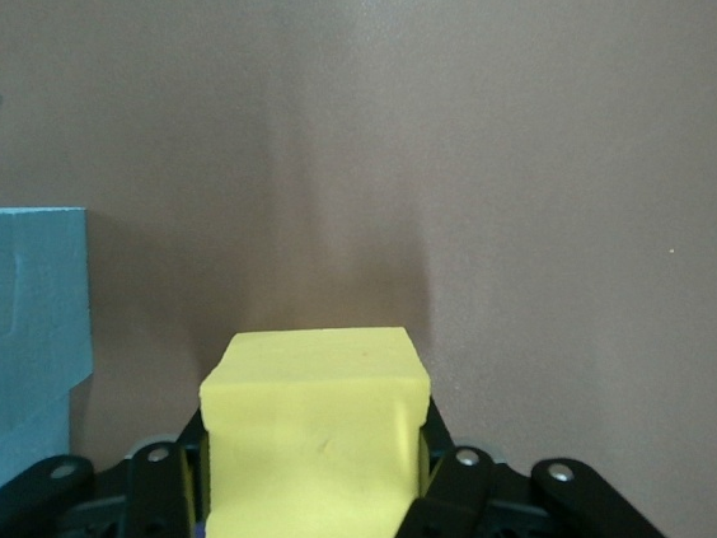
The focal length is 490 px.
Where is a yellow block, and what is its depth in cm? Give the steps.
Position in the image: (313, 413)
Edge pixels: (210, 434), (417, 434)
Size in the image = 417 − 210 = 207 px
Actual size ≈ 5.3 cm
Distance = focal length × actual size / size in the image = 490 × 5.3 / 207 = 12.5 cm
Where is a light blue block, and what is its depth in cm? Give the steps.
Position in the image: (15, 328)
Edge pixels: (16, 209), (16, 427)
Size in the image = 427 − 209 = 218 px
Actual size ≈ 6.1 cm
Distance = focal length × actual size / size in the image = 490 × 6.1 / 218 = 13.7 cm
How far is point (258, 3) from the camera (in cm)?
17.3
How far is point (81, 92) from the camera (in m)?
0.17
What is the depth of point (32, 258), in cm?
14.4
